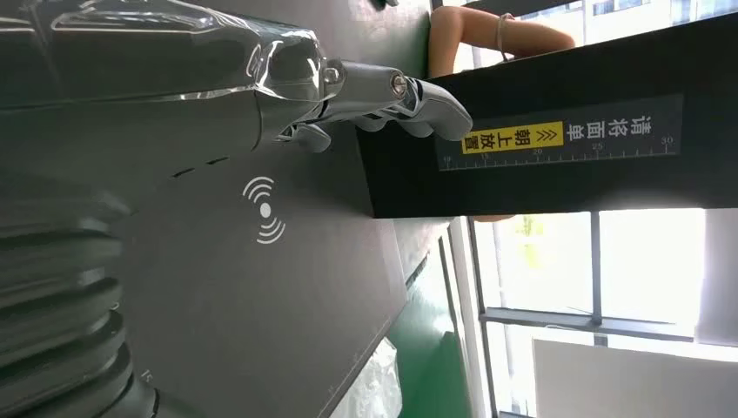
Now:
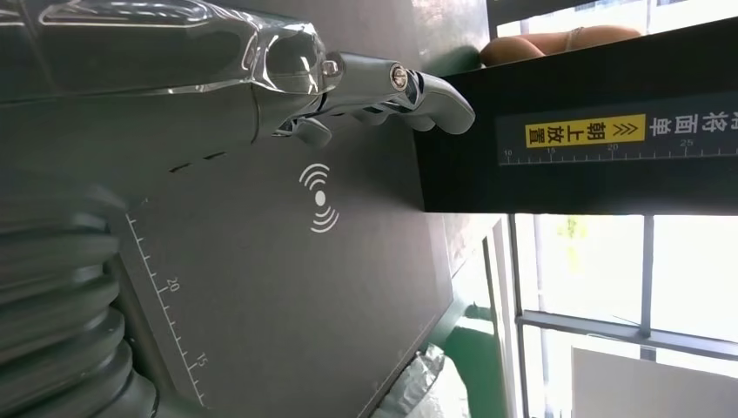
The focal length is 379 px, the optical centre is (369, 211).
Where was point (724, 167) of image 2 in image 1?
[628, 167]
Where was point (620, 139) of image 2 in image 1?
[543, 144]
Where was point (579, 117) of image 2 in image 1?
[508, 124]
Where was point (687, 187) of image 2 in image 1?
[601, 186]
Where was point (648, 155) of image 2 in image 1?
[567, 158]
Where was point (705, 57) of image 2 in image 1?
[605, 71]
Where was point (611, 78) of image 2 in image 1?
[532, 89]
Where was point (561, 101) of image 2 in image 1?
[491, 110]
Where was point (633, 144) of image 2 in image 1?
[554, 148]
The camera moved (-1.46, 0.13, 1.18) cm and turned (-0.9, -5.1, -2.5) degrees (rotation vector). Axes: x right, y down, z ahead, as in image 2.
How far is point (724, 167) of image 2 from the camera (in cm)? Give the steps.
In image 1: (628, 167)
Lens distortion: small
Without the rotation = (628, 167) rotated by (0.9, 5.1, 2.5) degrees = (683, 171)
Disparity in x = 683 - 724 = -41 px
Pixels from centre = 683 - 369 = 314 px
Depth = (focal length × move right - pixels from centre × move ahead) / disparity = (379 × (-1.46) - 314 × 1.18) / (-41) = (-553.34 - 370.52) / (-41) = -923.86 / (-41) = 22.5 cm
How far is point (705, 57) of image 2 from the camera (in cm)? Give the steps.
In image 1: (605, 71)
Lens distortion: small
Without the rotation = (605, 71) rotated by (0.9, 5.1, 2.5) degrees = (663, 67)
Disparity in x = 663 - 705 = -42 px
Pixels from centre = 663 - 369 = 294 px
Depth = (focal length × move right - pixels from centre × move ahead) / disparity = (379 × (-1.46) - 294 × 1.18) / (-42) = (-553.34 - 346.92) / (-42) = -900.26 / (-42) = 21.4 cm
